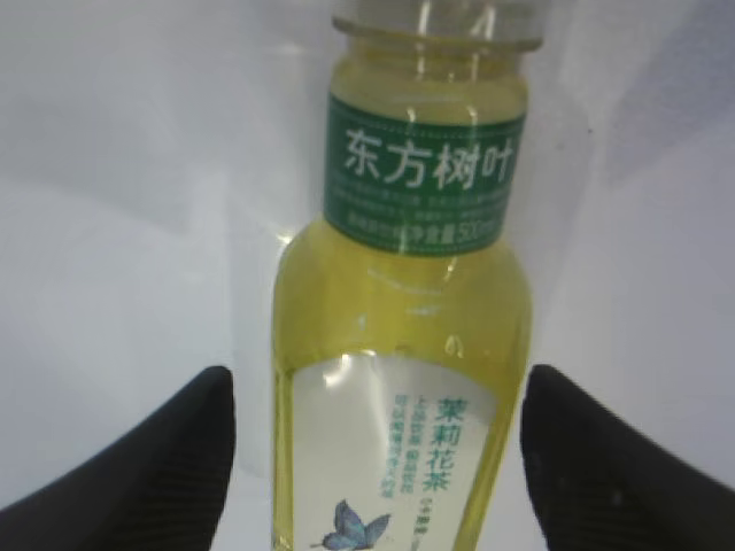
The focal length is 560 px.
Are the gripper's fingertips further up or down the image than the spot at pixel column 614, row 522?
up
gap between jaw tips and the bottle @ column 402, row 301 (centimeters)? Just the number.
2.5
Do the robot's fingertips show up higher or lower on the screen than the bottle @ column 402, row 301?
lower
